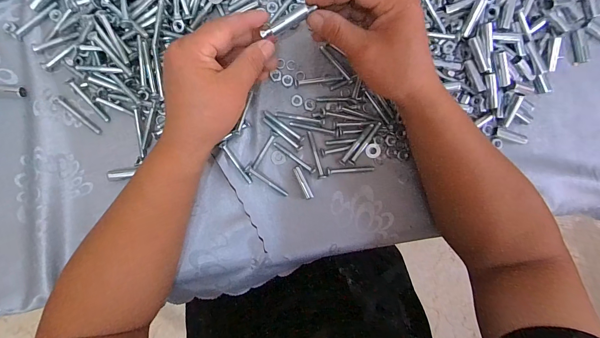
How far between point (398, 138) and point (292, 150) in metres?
0.124

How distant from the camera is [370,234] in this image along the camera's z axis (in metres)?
0.366

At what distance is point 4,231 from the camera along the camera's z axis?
0.323m

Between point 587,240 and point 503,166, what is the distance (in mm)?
1383

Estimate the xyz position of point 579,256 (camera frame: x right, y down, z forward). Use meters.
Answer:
(1.139, 0.356, 1.294)

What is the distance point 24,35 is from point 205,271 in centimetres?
32.2

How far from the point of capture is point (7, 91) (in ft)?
1.048

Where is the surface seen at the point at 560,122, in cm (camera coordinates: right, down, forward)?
(31.7, -5.7, 38.3)

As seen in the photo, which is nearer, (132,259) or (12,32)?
(132,259)

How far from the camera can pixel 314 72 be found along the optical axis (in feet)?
1.167

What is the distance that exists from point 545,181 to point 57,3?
0.595 metres

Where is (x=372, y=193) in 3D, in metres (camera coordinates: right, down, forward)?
(0.084, 0.028, 0.363)

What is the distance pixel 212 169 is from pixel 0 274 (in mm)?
254

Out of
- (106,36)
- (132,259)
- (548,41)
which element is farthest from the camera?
(548,41)

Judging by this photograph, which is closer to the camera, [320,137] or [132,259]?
[132,259]

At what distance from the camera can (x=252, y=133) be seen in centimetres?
34.7

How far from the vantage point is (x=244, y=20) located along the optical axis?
0.868 feet

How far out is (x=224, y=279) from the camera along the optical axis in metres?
0.365

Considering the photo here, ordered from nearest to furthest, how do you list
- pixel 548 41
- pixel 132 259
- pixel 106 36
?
pixel 132 259 < pixel 106 36 < pixel 548 41

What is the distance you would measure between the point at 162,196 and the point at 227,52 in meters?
0.143

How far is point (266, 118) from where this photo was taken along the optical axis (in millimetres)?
347

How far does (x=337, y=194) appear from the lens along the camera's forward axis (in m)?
0.359
